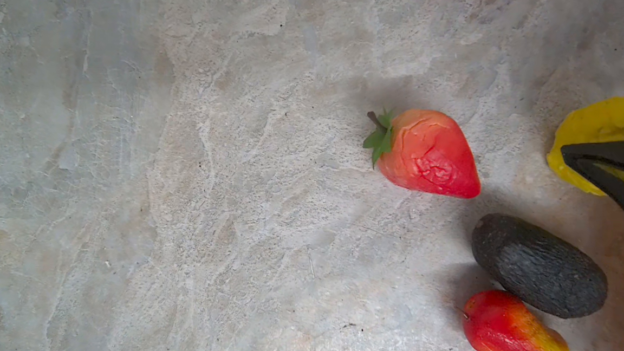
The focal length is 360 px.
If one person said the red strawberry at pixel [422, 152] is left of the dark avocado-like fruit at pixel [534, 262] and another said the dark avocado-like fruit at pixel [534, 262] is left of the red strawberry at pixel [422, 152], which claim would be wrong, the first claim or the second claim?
The second claim
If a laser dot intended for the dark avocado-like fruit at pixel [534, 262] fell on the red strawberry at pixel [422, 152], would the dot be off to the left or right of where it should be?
Left
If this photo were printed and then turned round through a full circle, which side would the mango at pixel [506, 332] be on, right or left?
Right
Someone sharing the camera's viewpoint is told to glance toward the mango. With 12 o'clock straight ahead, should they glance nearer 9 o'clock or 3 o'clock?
3 o'clock
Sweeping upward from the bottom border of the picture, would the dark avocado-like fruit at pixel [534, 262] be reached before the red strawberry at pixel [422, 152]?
Yes
